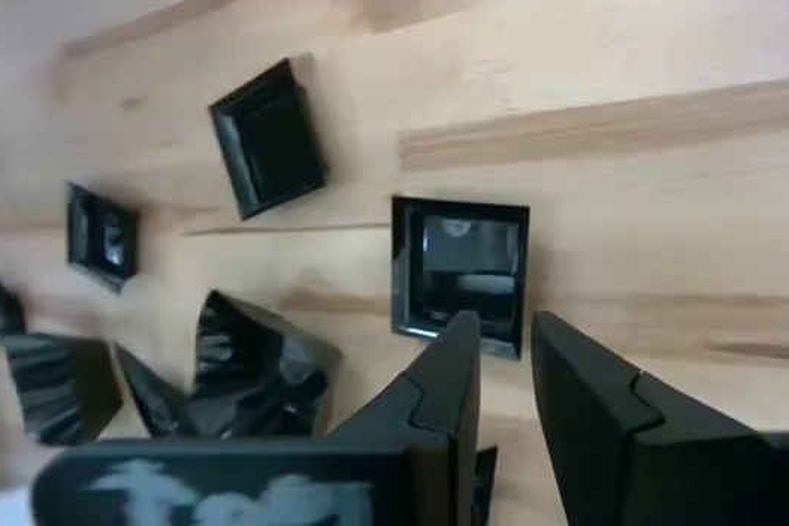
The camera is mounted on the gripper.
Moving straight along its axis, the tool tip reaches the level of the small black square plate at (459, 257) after 3.7 inches.
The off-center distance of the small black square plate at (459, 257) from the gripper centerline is 0.6 inches left.
